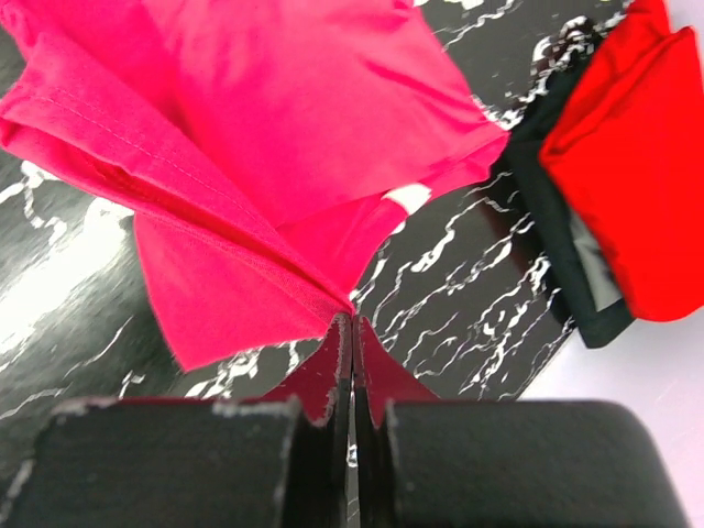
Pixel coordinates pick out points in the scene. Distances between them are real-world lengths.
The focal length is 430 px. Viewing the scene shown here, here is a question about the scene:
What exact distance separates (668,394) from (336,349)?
47.5 cm

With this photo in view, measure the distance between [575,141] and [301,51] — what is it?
0.745 ft

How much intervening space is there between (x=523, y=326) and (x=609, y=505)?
455mm

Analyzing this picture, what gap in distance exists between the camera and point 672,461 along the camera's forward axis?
394mm

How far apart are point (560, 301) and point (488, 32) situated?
28.6 centimetres

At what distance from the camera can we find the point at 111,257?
0.275 meters

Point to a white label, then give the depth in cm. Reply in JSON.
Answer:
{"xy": [408, 198], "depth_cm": 34.3}

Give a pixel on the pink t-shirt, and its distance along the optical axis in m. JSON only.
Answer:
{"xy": [275, 110], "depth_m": 0.298}

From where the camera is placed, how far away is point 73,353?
0.899ft

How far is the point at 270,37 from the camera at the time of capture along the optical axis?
0.947 feet

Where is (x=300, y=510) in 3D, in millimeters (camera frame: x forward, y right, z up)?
(44, -6, -25)

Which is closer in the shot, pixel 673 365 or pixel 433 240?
pixel 433 240

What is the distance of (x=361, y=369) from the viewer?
0.320ft

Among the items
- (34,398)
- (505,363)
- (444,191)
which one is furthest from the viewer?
(505,363)

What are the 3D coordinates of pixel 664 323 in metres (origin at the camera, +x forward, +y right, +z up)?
(0.496, 0.360, -0.064)

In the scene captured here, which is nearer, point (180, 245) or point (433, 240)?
point (180, 245)

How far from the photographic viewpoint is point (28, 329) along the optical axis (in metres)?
0.261

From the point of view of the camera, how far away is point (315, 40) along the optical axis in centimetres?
30.3

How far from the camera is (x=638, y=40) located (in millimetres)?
389
